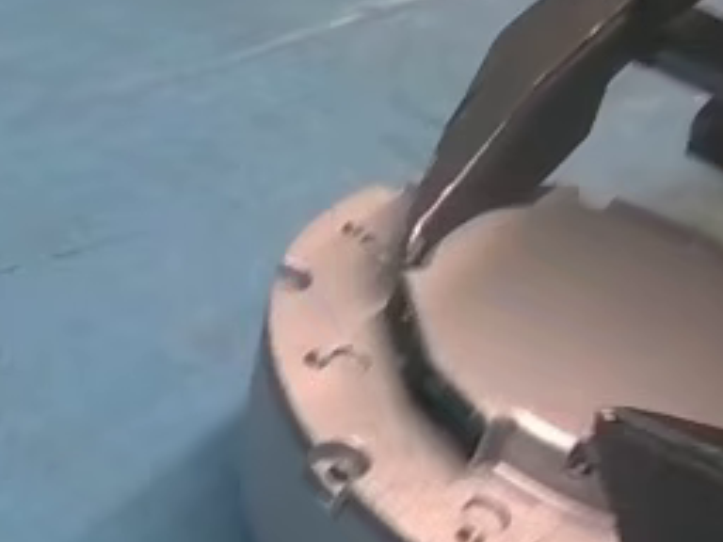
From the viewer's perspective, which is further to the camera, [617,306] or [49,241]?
[49,241]

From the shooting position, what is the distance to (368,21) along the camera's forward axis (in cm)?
35.3

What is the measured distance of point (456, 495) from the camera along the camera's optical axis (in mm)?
140

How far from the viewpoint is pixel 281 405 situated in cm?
14.9

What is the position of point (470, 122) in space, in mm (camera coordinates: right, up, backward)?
(16, 22, -177)

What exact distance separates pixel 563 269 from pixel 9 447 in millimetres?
91

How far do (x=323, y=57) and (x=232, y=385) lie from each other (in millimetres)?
149

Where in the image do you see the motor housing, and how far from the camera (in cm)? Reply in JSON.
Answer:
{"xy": [391, 518], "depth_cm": 13.5}

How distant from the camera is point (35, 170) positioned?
247mm

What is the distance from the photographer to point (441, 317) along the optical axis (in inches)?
6.21

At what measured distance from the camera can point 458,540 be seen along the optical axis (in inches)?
5.29

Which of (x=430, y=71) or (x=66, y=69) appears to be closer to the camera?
(x=66, y=69)

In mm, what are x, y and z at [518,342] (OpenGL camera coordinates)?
(21, -10, -157)

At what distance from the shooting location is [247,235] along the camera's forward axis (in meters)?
0.24

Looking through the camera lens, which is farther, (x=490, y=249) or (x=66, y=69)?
(x=66, y=69)

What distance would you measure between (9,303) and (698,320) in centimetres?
12.0

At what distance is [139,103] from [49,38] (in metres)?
0.04

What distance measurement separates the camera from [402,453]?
14.4 cm
